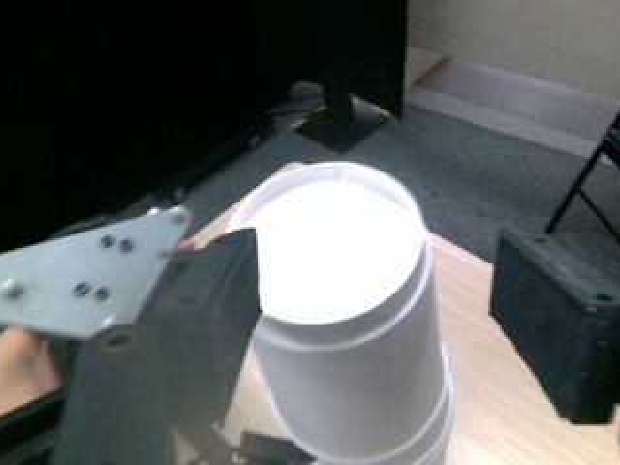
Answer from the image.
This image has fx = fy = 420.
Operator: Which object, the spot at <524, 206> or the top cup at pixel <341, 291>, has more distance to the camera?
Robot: the spot at <524, 206>
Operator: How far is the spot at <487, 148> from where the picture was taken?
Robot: 1.61 m
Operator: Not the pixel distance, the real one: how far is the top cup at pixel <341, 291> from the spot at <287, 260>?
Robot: 0.03 m
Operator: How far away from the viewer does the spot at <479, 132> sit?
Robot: 1.68 m
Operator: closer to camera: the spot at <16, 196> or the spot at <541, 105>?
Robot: the spot at <16, 196>
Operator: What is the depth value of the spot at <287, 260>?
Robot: 0.16 m
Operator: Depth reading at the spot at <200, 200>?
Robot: 1.69 m
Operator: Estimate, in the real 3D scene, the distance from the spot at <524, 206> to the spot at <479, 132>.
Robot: 0.43 m
